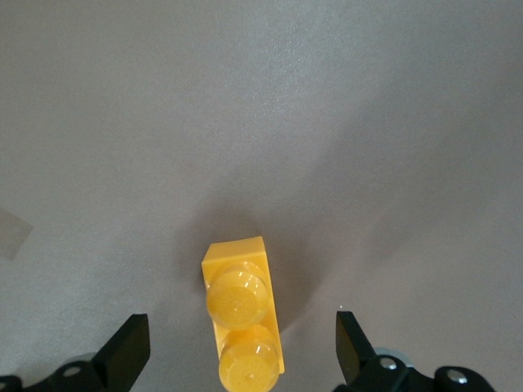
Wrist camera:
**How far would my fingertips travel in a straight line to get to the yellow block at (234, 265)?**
The yellow block at (234, 265) lies roughly 3.3 centimetres from the fingertips.

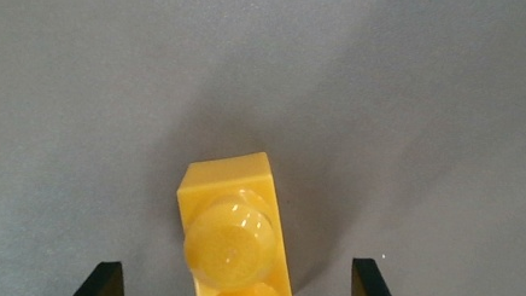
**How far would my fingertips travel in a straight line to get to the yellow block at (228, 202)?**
The yellow block at (228, 202) lies roughly 3.8 centimetres from the fingertips.

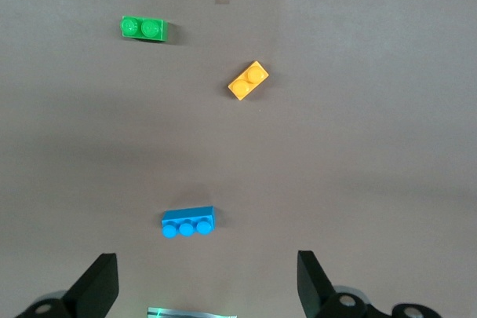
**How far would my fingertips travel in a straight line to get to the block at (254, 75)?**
The block at (254, 75) lies roughly 36.6 centimetres from the fingertips.

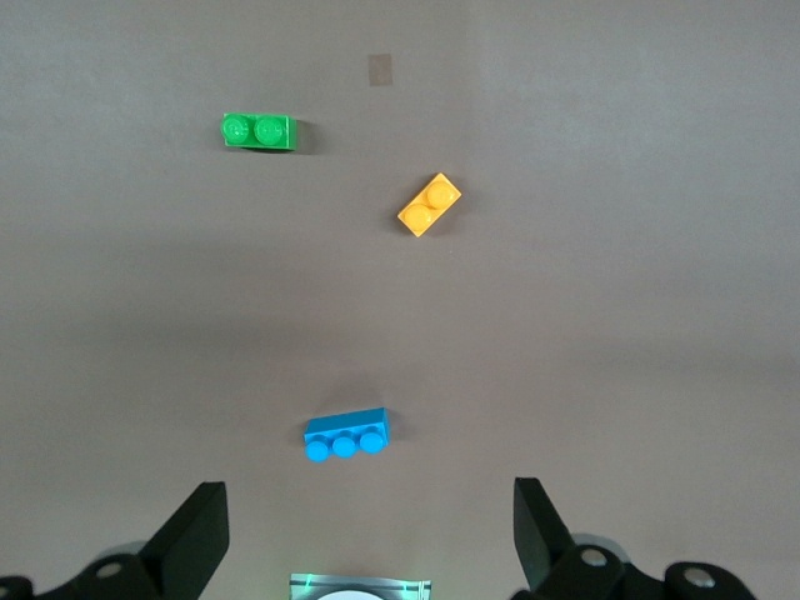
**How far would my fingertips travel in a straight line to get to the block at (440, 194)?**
The block at (440, 194) lies roughly 36.8 centimetres from the fingertips.

